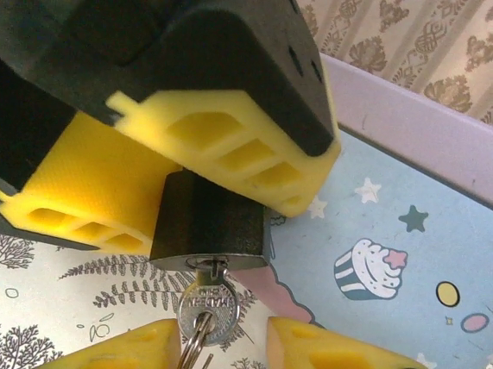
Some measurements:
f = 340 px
Up or down in image to aim the fingers at the tiny dark-bodied padlock near [208, 226] = Up.
the small silvery key near [208, 306] distance (gripper tips) = 1.1 centimetres.
depth of the tiny dark-bodied padlock near [208, 226] = 8.5 centimetres.
the tiny dark-bodied padlock near [208, 226] left/right from fingers = 0.4 centimetres to the left.
